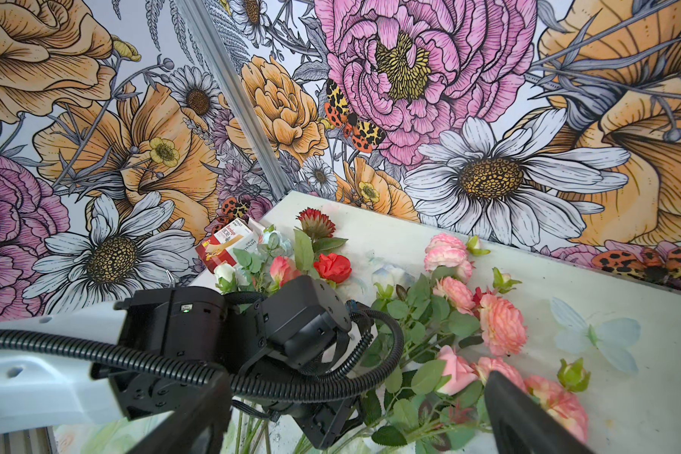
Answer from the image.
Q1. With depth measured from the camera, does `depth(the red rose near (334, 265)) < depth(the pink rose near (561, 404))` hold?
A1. No

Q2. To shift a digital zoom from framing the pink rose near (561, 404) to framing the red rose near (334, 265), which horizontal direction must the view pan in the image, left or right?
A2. Left

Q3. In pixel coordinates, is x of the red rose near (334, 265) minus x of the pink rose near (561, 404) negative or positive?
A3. Negative

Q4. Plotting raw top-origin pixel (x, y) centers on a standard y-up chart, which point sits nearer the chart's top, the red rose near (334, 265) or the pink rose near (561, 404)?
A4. The pink rose

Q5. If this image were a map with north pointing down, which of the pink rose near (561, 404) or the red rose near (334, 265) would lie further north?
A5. The pink rose

